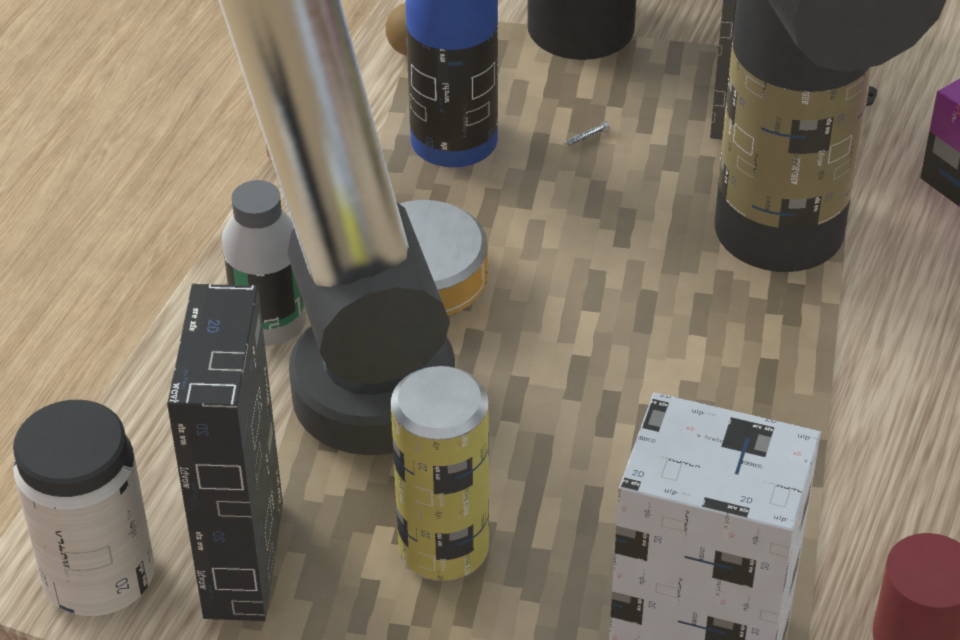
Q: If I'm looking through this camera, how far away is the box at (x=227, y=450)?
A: about 1.11 meters
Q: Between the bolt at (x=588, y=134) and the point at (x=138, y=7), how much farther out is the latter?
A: about 1.48 meters
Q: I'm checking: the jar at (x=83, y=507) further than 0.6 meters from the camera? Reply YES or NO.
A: YES
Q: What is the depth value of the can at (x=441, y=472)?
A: about 1.16 meters
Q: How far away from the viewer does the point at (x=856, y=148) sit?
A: about 1.36 meters
